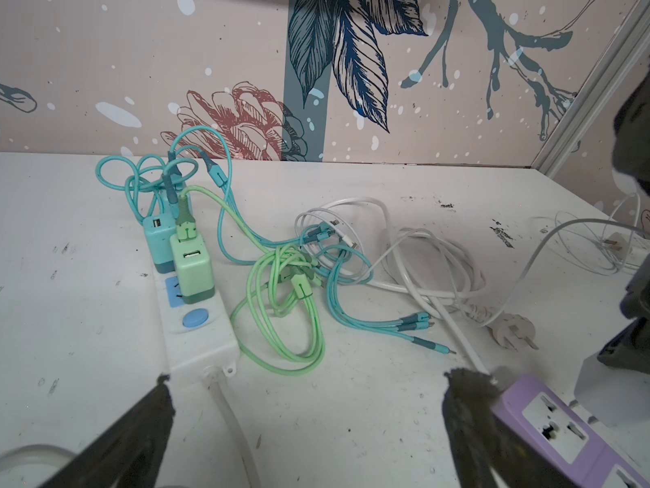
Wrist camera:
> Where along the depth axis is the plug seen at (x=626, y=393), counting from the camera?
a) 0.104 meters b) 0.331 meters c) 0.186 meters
c
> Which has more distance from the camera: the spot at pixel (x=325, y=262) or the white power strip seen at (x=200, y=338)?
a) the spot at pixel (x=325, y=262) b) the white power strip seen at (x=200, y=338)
a
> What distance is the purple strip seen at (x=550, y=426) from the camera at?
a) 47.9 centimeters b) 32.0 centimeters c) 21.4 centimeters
c
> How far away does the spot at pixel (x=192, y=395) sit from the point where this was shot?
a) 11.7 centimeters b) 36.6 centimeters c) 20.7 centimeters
c
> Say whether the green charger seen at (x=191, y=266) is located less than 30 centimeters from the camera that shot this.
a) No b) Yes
b
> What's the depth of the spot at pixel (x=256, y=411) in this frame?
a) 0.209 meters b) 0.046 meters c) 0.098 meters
a
